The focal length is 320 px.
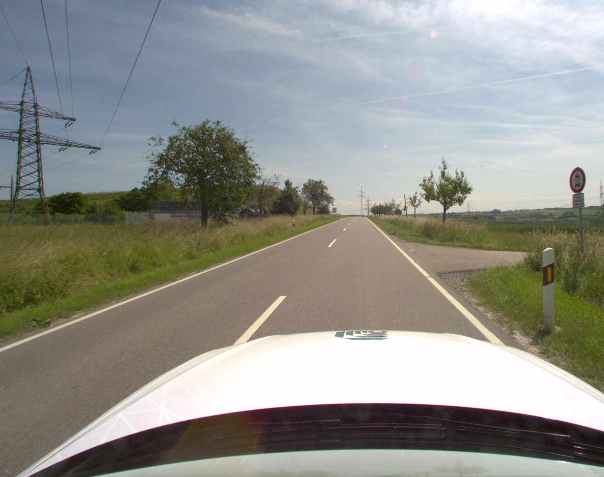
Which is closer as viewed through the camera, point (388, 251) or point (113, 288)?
point (113, 288)

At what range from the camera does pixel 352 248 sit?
44.3 ft

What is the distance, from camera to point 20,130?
5239 cm

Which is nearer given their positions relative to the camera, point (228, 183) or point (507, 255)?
point (507, 255)

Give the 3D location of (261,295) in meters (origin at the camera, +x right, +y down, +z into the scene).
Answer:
(-0.70, 1.04, 6.39)

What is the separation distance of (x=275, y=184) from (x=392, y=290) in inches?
986

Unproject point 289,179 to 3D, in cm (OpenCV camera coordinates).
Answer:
(-137, -736, 4029)

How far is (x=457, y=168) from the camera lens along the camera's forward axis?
1794 centimetres

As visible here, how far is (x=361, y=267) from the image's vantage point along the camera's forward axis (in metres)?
8.70

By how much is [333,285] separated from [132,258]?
22.6 ft

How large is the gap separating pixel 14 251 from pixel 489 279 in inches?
409

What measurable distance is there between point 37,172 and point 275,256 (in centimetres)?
5876

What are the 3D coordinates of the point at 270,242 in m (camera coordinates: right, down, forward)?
(-1.59, 0.16, 18.26)

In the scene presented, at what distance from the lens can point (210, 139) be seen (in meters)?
17.1

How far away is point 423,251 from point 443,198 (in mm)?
8726

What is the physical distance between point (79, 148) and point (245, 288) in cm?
6322

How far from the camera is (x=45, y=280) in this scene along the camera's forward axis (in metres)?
7.88

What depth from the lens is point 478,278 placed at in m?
6.51

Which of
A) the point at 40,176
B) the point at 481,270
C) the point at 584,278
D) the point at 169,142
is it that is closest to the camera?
the point at 584,278

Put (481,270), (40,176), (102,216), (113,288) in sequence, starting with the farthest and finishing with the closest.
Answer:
(102,216) → (40,176) → (113,288) → (481,270)

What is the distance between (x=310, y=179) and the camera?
63.5 metres

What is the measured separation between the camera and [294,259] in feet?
36.3

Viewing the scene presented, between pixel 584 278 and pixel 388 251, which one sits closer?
pixel 584 278
